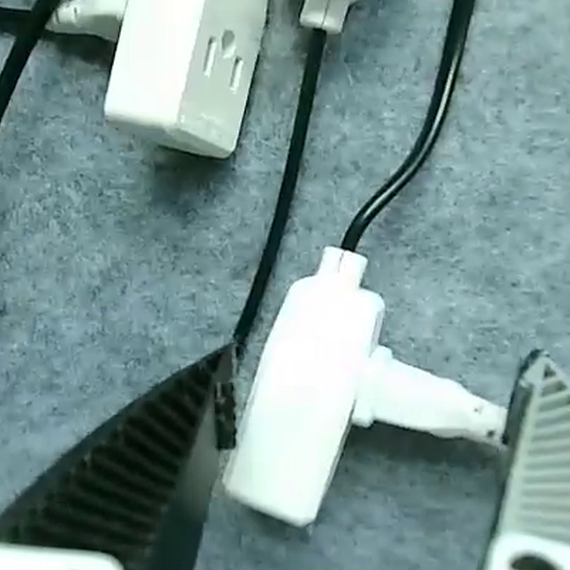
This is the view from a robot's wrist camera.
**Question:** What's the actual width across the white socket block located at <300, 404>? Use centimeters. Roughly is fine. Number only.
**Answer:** 2

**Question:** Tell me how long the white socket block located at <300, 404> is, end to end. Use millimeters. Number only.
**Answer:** 56

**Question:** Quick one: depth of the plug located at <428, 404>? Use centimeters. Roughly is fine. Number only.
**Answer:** 13

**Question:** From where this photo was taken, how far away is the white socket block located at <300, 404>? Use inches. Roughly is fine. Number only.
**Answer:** 5

